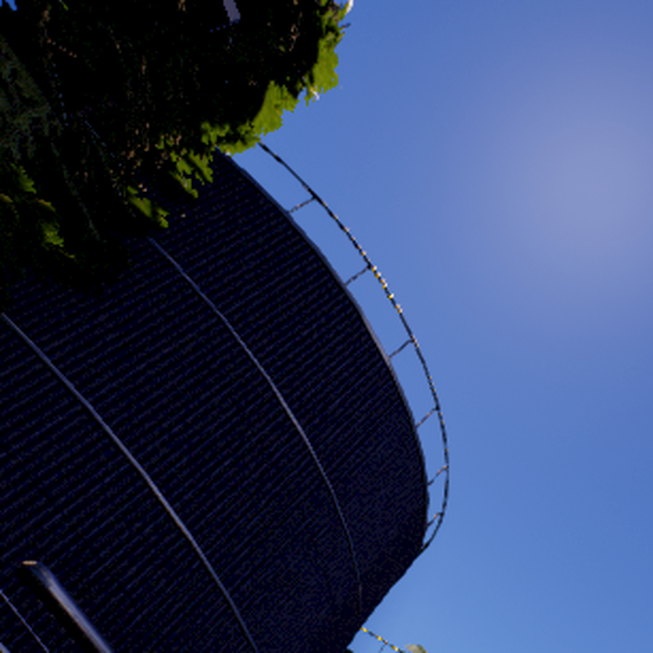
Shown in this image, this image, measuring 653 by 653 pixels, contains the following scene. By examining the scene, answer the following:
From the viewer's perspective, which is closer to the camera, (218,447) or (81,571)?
(81,571)

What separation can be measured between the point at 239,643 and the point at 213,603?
4.00ft

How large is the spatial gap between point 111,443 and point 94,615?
279 centimetres

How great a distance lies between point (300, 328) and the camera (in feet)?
49.4

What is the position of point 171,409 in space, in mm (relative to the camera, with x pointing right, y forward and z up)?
(-2771, 13004, -1576)

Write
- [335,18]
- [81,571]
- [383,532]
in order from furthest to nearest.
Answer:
[383,532] → [335,18] → [81,571]

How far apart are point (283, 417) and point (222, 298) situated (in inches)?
107

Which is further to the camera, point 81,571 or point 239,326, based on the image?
point 239,326

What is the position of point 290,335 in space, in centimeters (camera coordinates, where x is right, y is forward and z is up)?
(-71, 1486, -24)

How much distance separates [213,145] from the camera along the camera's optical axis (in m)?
12.3

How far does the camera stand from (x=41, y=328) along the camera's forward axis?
12.6 metres

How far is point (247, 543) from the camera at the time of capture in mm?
13416

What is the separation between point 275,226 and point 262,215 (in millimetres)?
355

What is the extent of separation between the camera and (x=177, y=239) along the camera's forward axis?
14.6m

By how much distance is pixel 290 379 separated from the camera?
14558mm

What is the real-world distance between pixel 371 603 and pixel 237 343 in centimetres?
846

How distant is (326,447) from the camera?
14.9 metres

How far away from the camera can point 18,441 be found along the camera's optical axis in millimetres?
11608

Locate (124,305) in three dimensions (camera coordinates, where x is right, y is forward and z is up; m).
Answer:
(-3.65, 13.42, 0.33)

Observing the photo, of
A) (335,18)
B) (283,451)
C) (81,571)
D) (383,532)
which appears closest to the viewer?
(81,571)

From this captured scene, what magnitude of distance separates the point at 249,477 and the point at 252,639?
3246mm

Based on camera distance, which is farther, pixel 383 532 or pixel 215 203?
pixel 383 532

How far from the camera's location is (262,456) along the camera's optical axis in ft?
45.3
